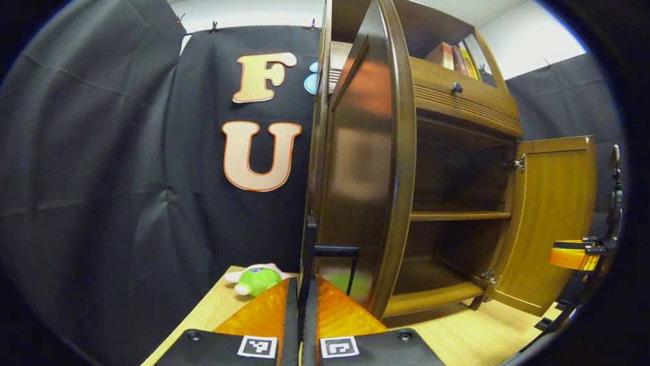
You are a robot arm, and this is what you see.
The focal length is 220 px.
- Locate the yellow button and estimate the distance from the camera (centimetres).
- I don't see the yellow button anywhere in the frame.
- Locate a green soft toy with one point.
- [258, 279]
